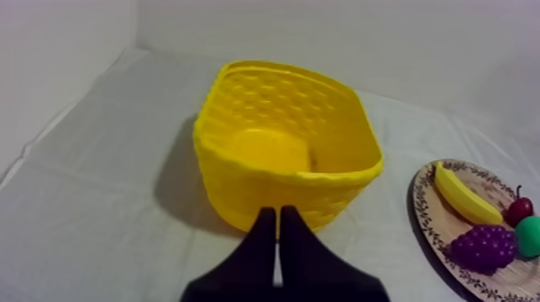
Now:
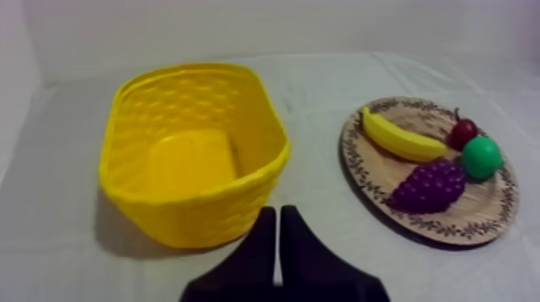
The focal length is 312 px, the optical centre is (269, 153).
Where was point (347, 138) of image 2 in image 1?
[418, 184]
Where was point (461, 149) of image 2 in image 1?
[515, 226]
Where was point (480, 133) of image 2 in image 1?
[534, 215]
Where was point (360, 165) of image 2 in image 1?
[425, 211]
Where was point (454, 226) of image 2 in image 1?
[496, 291]
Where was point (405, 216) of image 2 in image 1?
[456, 268]
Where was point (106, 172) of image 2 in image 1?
[201, 126]
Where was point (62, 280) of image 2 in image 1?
[101, 221]
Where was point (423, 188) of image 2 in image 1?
[481, 245]
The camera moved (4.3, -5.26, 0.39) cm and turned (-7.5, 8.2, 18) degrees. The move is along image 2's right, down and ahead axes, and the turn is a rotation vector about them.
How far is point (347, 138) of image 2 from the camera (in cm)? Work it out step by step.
Match in image 1: (418, 184)
Lens distortion: too large to triangulate
Estimated depth ≈ 47.3 cm
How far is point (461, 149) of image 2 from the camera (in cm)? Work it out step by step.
Match in image 1: (515, 226)
Lens distortion: too large to triangulate
Estimated depth ≈ 47.2 cm
